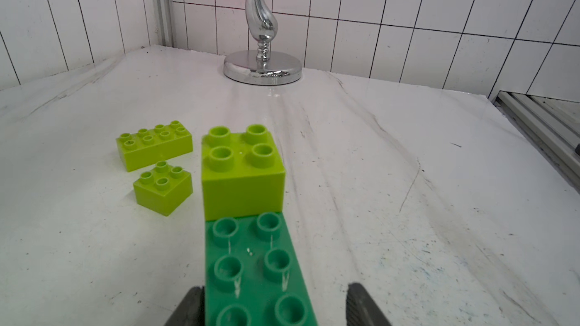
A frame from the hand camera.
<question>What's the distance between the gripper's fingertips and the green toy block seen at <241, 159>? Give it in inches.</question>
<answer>1.8in.</answer>
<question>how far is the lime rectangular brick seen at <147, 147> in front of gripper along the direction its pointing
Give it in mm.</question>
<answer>157mm.</answer>
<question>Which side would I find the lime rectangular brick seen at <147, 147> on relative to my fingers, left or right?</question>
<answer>Left.</answer>
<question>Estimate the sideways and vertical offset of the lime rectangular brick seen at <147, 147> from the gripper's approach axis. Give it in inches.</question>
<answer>Left: 4.3in, down: 1.3in.</answer>
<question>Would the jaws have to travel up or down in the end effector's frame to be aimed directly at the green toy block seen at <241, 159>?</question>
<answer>Up.</answer>
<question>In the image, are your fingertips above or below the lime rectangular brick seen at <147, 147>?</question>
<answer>Below.</answer>
